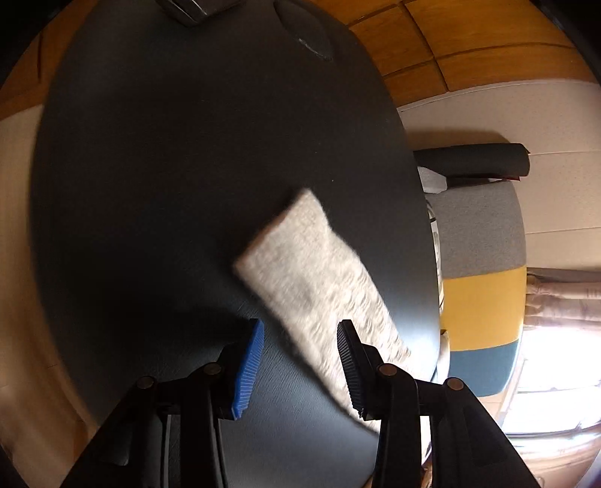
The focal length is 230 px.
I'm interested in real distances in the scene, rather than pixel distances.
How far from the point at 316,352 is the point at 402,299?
180mm

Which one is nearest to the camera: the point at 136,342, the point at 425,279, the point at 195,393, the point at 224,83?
the point at 195,393

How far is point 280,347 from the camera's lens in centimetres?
14.7

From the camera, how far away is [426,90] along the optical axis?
0.795m

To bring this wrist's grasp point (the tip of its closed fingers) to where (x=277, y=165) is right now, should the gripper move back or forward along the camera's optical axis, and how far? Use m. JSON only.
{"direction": "forward", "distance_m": 0.029}

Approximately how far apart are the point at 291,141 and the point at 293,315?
0.136 metres

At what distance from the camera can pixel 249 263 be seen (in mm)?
137

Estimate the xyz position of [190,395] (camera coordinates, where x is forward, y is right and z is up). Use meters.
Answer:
(0.063, -0.037, -0.045)

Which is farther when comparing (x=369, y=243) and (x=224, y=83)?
(x=369, y=243)

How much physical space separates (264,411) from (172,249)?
0.389 feet

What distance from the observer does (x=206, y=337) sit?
0.115 metres

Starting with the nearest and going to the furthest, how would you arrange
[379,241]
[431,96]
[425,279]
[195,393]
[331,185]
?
[195,393] < [331,185] < [379,241] < [425,279] < [431,96]

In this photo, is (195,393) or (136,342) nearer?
(195,393)

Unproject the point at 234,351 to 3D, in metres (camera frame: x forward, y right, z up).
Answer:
(0.093, -0.028, -0.039)

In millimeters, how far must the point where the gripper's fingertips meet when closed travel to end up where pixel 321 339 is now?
48

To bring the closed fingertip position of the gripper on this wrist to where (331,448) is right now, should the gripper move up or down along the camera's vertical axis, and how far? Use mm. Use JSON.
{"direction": "down", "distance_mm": 152}

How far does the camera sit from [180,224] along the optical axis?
110 mm

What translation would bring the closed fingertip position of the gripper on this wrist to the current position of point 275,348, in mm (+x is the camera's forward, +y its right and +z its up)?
(14, -15, -21)

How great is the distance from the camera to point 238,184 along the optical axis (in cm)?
13.6

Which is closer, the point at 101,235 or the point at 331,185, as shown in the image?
the point at 101,235

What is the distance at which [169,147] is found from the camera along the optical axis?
0.103m

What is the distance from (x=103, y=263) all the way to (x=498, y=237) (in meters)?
1.116

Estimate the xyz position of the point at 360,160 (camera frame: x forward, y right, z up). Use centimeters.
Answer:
(24.8, 7.1, 12.0)

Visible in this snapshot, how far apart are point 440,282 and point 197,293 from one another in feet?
2.890

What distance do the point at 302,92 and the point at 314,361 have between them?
0.248 meters

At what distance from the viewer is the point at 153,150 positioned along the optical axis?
97mm

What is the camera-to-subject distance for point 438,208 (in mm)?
819
